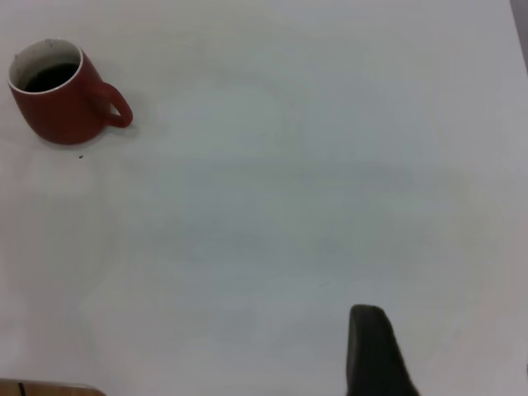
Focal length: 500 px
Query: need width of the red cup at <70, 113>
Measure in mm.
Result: 94 millimetres
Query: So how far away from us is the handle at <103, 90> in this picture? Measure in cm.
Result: 53.5 centimetres
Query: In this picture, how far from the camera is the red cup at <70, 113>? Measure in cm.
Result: 53.7 centimetres
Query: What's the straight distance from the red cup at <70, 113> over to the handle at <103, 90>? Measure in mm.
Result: 43 millimetres
